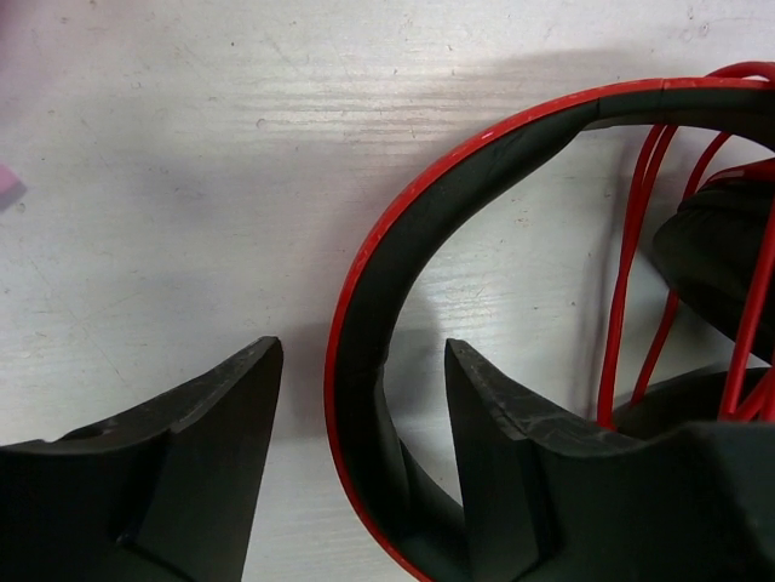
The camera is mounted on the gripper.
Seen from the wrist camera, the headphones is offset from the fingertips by 3.6 inches to the right.
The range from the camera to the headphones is 4.9 inches.
